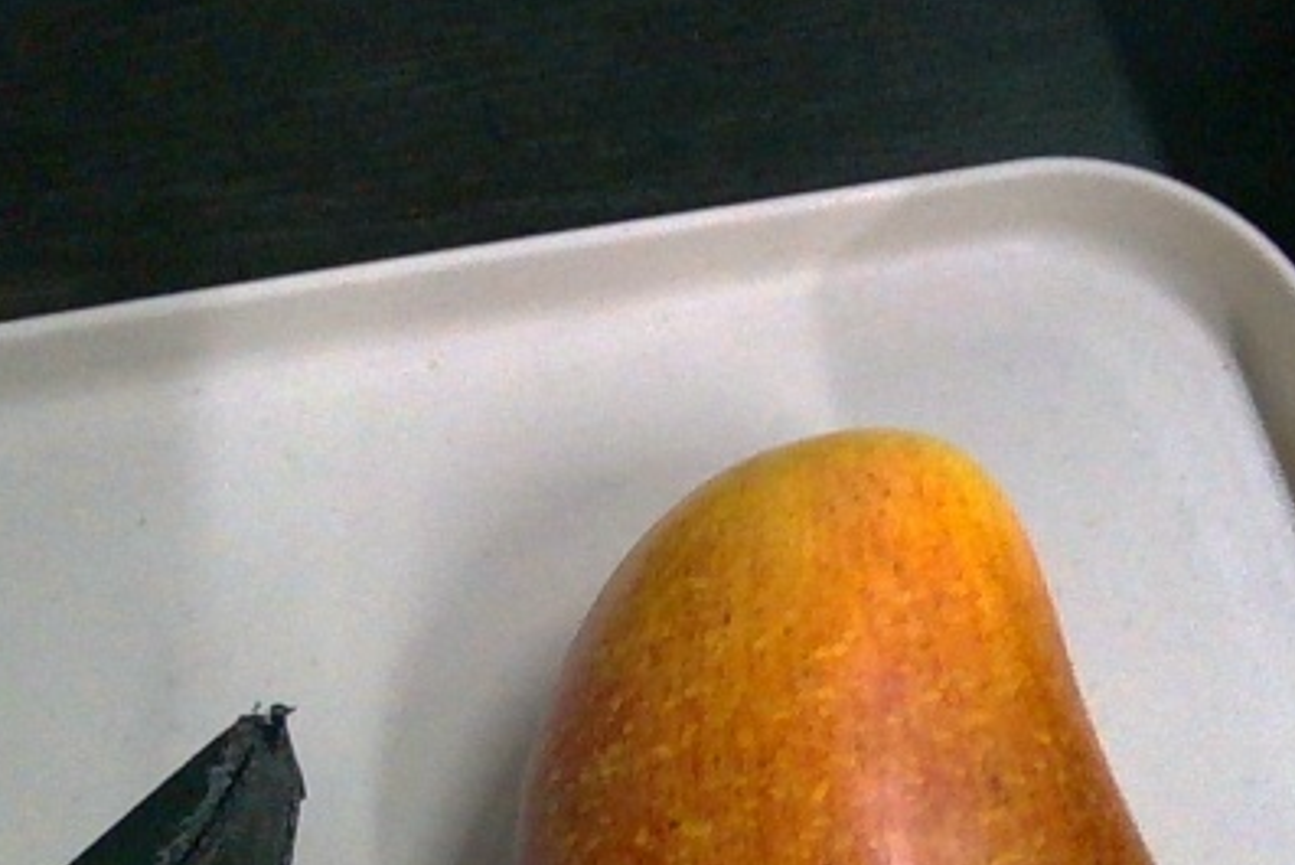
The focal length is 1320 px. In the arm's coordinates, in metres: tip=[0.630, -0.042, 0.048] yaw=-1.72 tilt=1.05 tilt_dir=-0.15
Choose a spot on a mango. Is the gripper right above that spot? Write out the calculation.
Mango: at (882, 843)
Spot straight below the gripper: (807, 746)
Offset right in the picture: about 0.005 m
Offset up in the picture: about -0.007 m
Picture right, in the arm's axes = (cos(yaw), sin(yaw)) = (cos(-1.72), sin(-1.72)) = (-0.149, -0.989)
Picture up, in the arm's axes = (-sin(yaw), cos(yaw)) = (0.989, -0.149)
Move = offset right * picture right + offset up * picture up = 0.005 * (-0.149, -0.989) + (-0.007) * (0.989, -0.149) = (-0.008, -0.004) m
New position = tip + move = (0.630, -0.042) + (-0.008, -0.004) = (0.622, -0.046) m
Length of the move = sqrt((-0.008)^2 + (-0.004)^2) = 0.009 m
Lined up (within 0.02 m)? 0.009 < 0.02, so yes
